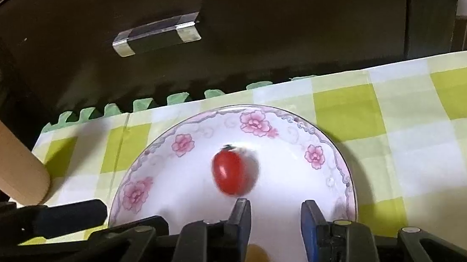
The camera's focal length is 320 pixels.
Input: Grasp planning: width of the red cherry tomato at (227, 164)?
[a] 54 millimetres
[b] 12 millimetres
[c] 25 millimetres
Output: [c] 25 millimetres
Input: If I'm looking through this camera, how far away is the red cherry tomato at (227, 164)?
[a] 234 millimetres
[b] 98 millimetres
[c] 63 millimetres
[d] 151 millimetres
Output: [a] 234 millimetres
